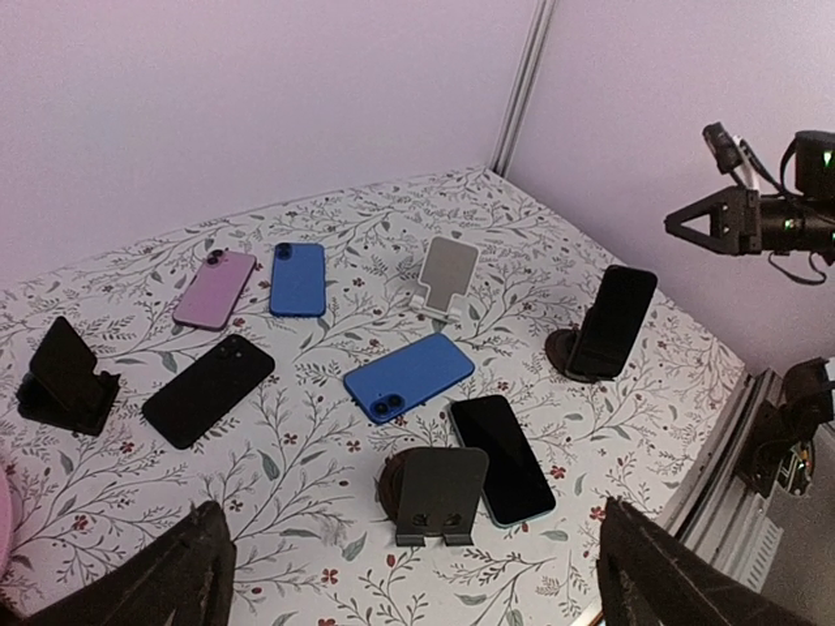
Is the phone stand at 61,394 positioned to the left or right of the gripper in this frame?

left

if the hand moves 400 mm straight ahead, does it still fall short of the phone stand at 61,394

no

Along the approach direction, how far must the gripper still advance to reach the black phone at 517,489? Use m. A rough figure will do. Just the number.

0.22

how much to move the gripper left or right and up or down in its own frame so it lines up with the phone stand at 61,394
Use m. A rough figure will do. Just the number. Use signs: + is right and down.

-0.32, 0.12

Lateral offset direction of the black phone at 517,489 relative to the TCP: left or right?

right

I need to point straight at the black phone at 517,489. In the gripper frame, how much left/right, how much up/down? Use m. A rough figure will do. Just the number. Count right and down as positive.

0.10, 0.25

